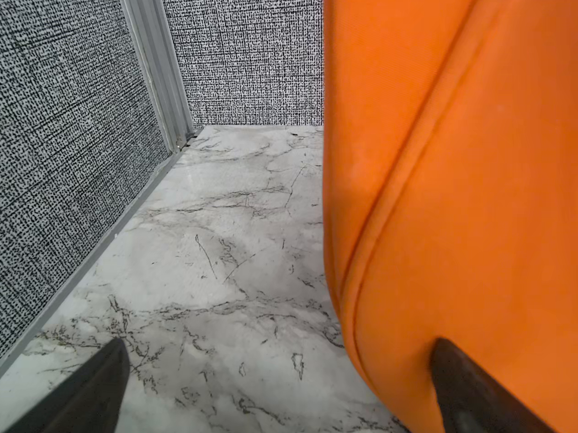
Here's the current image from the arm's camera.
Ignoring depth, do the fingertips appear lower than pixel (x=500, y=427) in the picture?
no
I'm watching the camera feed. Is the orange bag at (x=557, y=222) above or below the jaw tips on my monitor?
above
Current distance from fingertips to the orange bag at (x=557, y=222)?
approx. 0.099 meters
